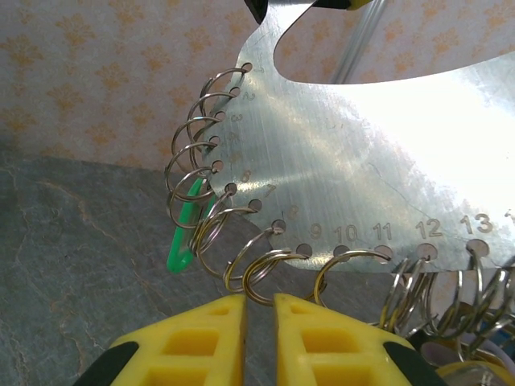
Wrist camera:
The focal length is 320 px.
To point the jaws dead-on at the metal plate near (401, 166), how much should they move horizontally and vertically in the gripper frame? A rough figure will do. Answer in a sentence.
You'd move 0.04 metres right and 0.04 metres up.
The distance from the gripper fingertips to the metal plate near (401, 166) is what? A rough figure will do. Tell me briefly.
About 0.06 metres from the metal plate.
